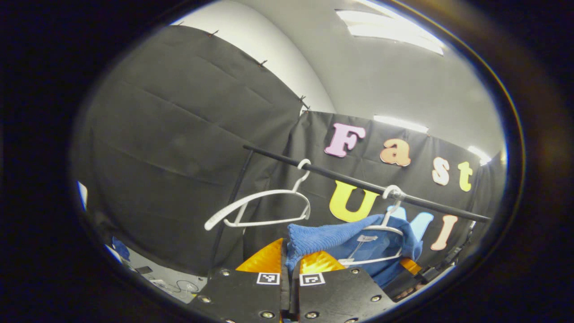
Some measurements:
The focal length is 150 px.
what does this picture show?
a fisheye view from a gripper of white hangers on a dark rail, with a blue garment and colourful letters on a black backdrop.

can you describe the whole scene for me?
a gripper with black and white markers is at the bottom of a round fisheye view, up against some blue fabric. behind it, white hangers hang from a dark rail, one of them with a blue garment on it. the backdrop is a black cloth with colourful letters on it, under a pale ceiling with bright lights.

Which lies at the greater depth: point 212,66 or point 351,107? Format: JSON
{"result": "point 351,107"}

Which is farther from the spot the photo was taken from, point 173,222 or point 331,176? Format: JSON
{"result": "point 173,222"}

The black rail at 350,179 is it farther from camera than point 238,171? Format: JSON
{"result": false}

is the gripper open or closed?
it looks closed, or nearly so, around some blue fabric.

What's the z-distance of point 180,222 from the camera (cm)? Format: JSON
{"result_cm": 66.1}

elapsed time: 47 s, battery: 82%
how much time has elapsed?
47 seconds

